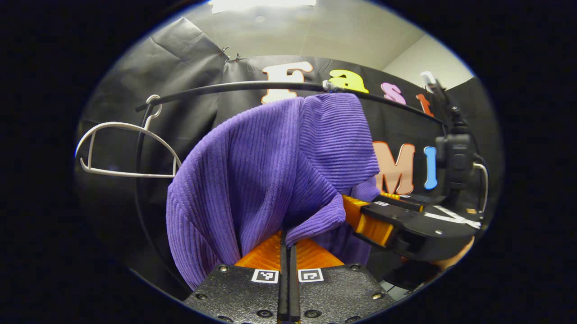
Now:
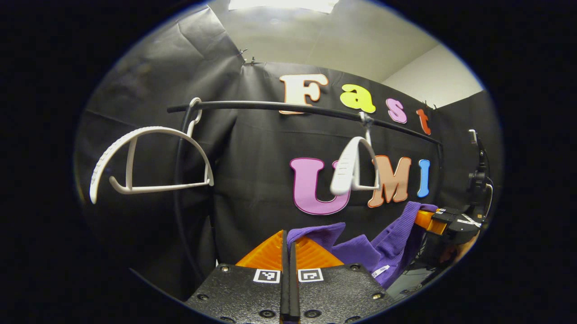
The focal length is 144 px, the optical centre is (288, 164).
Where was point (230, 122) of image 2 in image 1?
[210, 116]
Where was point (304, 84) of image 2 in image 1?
[288, 73]
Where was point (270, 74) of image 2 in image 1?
[253, 68]
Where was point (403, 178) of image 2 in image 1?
[406, 168]
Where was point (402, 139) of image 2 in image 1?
[403, 125]
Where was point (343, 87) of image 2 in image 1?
[331, 73]
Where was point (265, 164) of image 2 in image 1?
hidden
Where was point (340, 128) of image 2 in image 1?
hidden
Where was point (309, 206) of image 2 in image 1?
hidden
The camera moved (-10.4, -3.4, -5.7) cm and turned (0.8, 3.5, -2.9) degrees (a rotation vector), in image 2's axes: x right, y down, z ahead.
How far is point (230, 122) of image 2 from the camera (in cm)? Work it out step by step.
In image 1: (210, 116)
Lens distortion: too large to triangulate
Depth ~ 56.4 cm
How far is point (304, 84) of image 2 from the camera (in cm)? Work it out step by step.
In image 1: (288, 73)
Lens distortion: too large to triangulate
Depth ~ 70.4 cm
